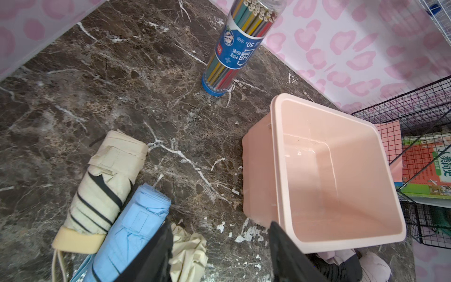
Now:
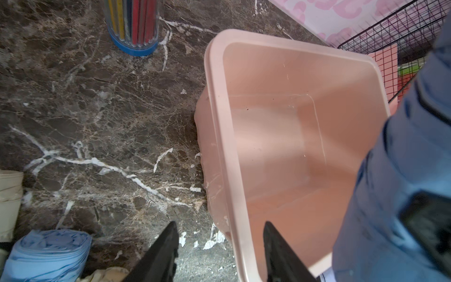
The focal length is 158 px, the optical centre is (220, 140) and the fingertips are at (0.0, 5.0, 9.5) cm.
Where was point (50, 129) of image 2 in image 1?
[161, 127]
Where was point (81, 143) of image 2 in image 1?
[174, 140]
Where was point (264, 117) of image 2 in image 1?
[290, 153]
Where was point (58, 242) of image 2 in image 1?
[158, 194]
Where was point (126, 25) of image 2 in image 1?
[218, 79]
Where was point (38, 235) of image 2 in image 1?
[149, 185]
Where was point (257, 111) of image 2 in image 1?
[287, 146]
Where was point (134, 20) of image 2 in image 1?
[224, 78]
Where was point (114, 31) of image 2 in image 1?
[207, 80]
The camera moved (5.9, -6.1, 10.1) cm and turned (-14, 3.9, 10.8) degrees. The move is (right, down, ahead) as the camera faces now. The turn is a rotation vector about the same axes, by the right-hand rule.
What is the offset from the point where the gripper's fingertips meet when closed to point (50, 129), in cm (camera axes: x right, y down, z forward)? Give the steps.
Same point in image 1: (161, 127)
Lens distortion: small
Without the rotation = (161, 127) rotated by (14, -3.9, -10.8) degrees = (140, 99)
Shift in x = 140 - 50 = 90 px
Pixels from centre = 140 - 220 = -80 px
Depth = (focal length · move right - pixels from centre · move ahead) / shift = (158 · 5.9 - (-80) · 10.1) / 90 = (932.2 - (-808)) / 90 = 1740.2 / 90 = 19.3 cm
Right of the camera = (x - centre x) · depth / focal length = (50 - 220) · 19.3 / 158 = -20.8 cm
Down from the camera = (y - centre y) · depth / focal length = (129 - 140) · 19.3 / 158 = -1.3 cm
Offset = (right, down, depth) - fingertips = (-20.8, -1.3, 19.3) - (0.0, 5.0, 9.5) = (-20.8, -6.3, 9.8) cm
Between the fingers? no
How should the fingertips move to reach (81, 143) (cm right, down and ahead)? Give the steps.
Same point in image 1: (174, 140)
Lens distortion: small
Without the rotation = (174, 140) rotated by (14, -3.9, -10.8) degrees = (158, 111)
Shift in x = 158 - 81 = 77 px
Pixels from centre = 158 - 220 = -62 px
Depth = (focal length · move right - pixels from centre · move ahead) / shift = (158 · 5.9 - (-62) · 10.1) / 77 = (932.2 - (-626.2)) / 77 = 1558.4 / 77 = 20.2 cm
Right of the camera = (x - centre x) · depth / focal length = (81 - 220) · 20.2 / 158 = -17.8 cm
Down from the camera = (y - centre y) · depth / focal length = (143 - 140) · 20.2 / 158 = 0.4 cm
Offset = (right, down, depth) - fingertips = (-17.8, 0.4, 20.2) - (0.0, 5.0, 9.5) = (-17.8, -4.6, 10.7) cm
Between the fingers? no
